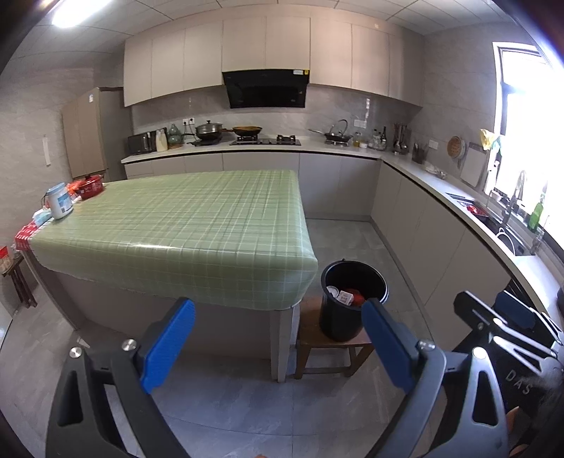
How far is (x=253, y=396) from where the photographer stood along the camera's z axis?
0.870 m

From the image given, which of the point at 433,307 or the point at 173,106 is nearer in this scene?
the point at 433,307

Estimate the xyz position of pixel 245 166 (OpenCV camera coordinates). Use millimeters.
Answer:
(-300, -719, 2029)

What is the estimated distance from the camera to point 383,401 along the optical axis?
0.781 metres

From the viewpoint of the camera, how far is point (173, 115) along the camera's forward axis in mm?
2164

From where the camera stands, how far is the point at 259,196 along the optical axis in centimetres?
74.1

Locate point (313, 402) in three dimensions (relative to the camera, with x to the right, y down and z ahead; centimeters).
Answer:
(18.7, 81.3, 83.5)

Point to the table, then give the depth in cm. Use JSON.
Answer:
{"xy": [183, 218], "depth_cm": 60.7}

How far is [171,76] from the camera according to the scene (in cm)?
160.7

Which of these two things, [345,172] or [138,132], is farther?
[138,132]

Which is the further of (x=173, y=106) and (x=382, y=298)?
(x=173, y=106)

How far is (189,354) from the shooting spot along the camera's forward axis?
1.045 m

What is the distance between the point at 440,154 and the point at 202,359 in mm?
2574

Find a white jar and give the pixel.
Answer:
[59, 201]

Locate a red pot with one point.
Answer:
[90, 187]

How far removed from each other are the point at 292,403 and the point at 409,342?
108.4 cm

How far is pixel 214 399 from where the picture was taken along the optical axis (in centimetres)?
83.8

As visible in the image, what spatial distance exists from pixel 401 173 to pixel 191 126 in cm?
238.7

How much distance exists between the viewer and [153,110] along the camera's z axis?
209.9 cm

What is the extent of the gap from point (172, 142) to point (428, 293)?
2.909 m
